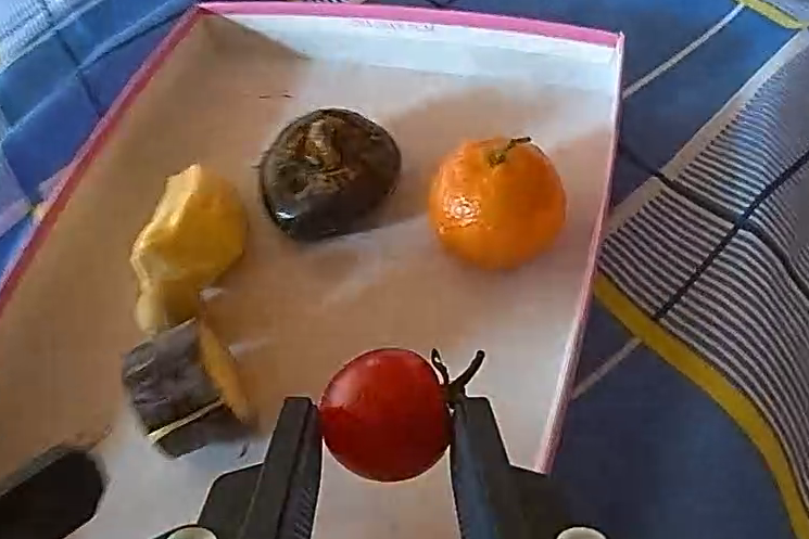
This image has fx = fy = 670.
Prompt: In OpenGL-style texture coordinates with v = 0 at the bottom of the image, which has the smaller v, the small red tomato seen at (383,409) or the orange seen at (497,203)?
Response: The small red tomato.

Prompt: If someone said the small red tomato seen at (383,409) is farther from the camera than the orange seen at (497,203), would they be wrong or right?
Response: Wrong.

